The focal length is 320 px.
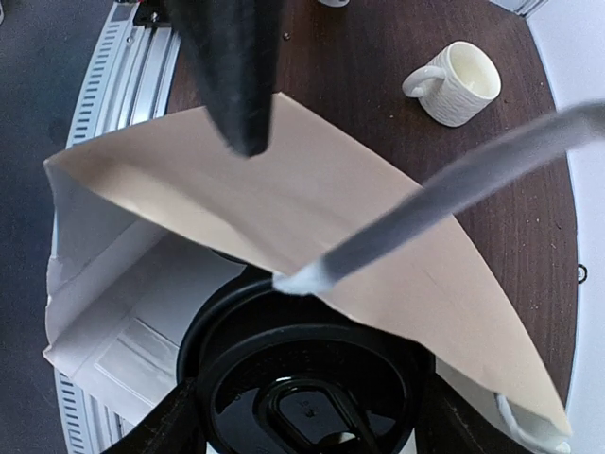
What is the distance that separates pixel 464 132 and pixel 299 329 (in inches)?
17.81

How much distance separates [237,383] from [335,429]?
0.033 meters

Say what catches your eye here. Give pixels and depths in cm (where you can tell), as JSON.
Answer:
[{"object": "white mug", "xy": [458, 83], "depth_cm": 33.7}, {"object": "takeout coffee cup", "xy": [307, 397], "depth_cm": 8.1}, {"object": "brown paper bag", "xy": [312, 199]}]

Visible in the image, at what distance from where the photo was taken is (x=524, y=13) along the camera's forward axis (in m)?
0.551

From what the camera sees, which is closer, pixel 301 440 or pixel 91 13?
pixel 301 440

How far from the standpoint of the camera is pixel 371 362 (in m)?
0.081

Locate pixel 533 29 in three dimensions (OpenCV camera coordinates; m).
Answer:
(0.547, -0.471, 0.540)

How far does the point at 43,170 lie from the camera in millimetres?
299

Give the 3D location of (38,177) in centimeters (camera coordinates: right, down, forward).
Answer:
(-33.3, -5.9, 29.7)

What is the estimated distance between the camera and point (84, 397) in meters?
0.275

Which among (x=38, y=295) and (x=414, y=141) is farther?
(x=414, y=141)

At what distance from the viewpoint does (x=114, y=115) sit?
328mm

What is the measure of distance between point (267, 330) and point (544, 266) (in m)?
0.541

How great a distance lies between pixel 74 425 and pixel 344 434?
0.391 meters

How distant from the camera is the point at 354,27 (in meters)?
0.414

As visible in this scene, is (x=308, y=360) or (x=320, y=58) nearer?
(x=308, y=360)

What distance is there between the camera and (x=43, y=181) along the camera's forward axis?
29.8cm

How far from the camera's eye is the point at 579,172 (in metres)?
0.481
